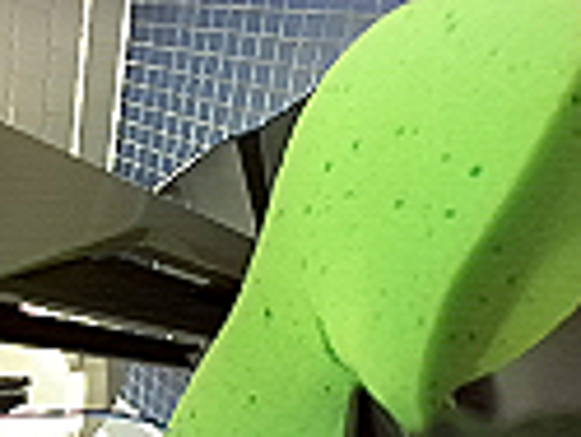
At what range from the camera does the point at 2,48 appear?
0.960m

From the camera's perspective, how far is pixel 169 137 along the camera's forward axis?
1079 mm

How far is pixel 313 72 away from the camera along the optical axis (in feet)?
2.647

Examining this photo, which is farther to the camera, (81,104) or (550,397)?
(81,104)

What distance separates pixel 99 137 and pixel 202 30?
44.8 centimetres

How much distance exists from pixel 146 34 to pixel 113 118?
25.5 centimetres

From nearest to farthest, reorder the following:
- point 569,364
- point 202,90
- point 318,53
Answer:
point 569,364 < point 318,53 < point 202,90

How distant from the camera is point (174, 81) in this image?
105.1cm

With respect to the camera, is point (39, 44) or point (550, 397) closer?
point (550, 397)

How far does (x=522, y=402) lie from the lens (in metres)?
0.328

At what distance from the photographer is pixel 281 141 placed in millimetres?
569

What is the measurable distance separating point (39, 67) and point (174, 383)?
87.2 centimetres

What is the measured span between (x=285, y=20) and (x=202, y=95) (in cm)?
28.0

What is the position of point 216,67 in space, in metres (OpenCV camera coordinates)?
(-0.172, -0.353, 0.964)

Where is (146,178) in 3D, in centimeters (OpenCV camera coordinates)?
(-39.4, -10.9, 114.9)

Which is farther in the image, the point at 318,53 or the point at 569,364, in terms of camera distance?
the point at 318,53

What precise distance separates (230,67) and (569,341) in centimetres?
84.9

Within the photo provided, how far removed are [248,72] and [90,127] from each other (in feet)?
1.747

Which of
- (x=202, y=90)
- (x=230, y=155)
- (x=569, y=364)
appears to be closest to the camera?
(x=569, y=364)

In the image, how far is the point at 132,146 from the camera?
117.6 cm

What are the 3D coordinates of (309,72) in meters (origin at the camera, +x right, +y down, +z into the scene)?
(0.039, -0.293, 0.814)

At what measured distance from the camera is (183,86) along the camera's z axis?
1034mm

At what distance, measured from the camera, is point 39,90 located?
41.07 inches
